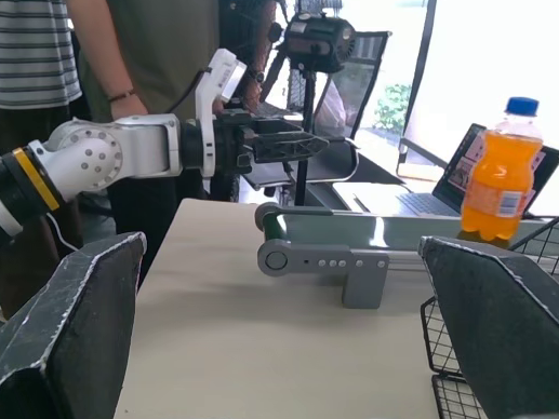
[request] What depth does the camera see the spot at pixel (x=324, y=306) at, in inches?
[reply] The camera is 18.4 in from the spot at pixel (x=324, y=306).
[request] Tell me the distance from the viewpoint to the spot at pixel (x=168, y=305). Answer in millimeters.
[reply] 429 mm.
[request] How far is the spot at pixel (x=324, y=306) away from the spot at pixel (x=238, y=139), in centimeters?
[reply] About 20.2 cm apart.
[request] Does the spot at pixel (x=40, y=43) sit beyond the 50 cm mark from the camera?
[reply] Yes
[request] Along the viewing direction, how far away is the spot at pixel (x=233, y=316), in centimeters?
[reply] Roughly 43.1 cm.
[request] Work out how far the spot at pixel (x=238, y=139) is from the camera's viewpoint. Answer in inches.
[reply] Around 17.1 in.
